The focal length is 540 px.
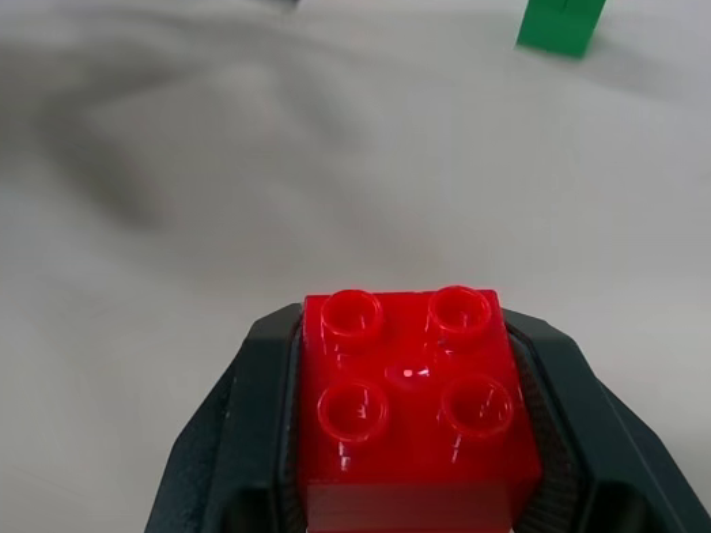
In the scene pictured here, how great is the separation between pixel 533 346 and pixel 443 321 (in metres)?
0.013

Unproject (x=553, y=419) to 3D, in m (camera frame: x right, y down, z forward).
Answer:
(0.024, 0.018, 0.065)

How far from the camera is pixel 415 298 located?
82 mm

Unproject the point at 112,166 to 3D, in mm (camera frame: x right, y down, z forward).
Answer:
(-82, -34, 178)

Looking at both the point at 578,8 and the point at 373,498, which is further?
the point at 578,8

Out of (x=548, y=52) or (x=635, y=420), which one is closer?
(x=635, y=420)

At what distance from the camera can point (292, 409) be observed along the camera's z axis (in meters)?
0.065

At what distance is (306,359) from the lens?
0.252 feet

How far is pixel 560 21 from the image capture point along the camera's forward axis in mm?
230

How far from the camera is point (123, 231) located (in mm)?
160

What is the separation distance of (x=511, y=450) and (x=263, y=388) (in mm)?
32

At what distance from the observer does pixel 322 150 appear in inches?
7.44

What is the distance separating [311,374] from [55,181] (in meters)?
0.141

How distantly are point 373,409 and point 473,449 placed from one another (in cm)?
1.3

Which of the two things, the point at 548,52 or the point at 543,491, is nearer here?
the point at 543,491

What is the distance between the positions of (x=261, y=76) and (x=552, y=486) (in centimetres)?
19.2

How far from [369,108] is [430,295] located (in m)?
0.141

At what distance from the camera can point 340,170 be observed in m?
0.183

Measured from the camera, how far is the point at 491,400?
0.224ft

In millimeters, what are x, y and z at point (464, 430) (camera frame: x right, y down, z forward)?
(13, 20, 65)

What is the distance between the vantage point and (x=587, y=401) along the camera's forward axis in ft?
0.216
